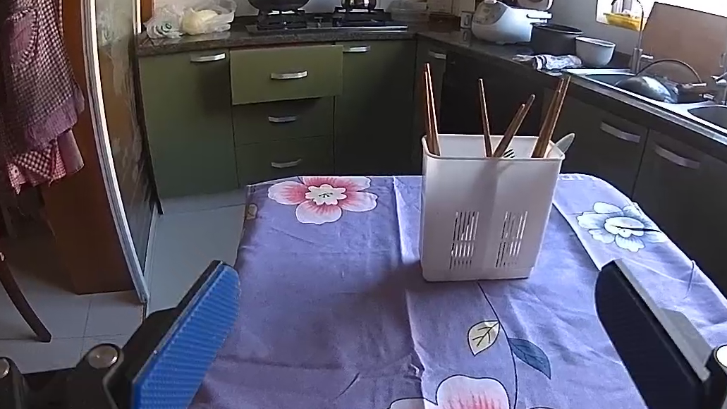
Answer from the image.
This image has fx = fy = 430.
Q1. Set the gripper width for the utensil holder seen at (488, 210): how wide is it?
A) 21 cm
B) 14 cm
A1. B)

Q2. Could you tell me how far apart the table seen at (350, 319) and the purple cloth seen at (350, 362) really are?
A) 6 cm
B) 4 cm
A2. A)

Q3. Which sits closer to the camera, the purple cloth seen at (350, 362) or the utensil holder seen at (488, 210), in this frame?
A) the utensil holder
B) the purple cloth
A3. B)

